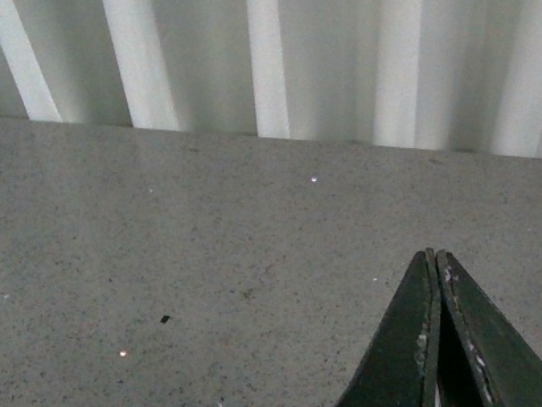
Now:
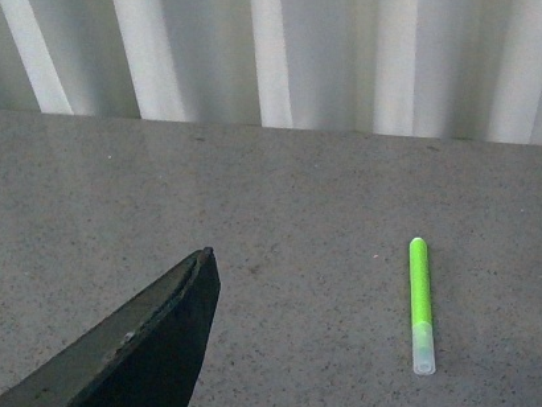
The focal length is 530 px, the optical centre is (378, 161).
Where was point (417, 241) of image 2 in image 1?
hidden
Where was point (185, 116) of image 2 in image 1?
[179, 125]
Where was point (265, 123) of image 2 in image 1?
[261, 133]
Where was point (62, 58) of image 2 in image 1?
[50, 64]
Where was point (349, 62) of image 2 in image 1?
[349, 70]
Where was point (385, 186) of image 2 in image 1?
[385, 202]
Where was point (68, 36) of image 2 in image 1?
[56, 41]
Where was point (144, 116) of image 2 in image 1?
[136, 125]
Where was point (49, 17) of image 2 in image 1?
[36, 21]
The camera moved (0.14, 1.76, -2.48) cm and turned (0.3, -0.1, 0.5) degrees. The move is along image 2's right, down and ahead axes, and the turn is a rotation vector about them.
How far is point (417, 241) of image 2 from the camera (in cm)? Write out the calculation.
Same point in image 1: hidden, so can't triangulate
Estimated depth ≈ 47.9 cm
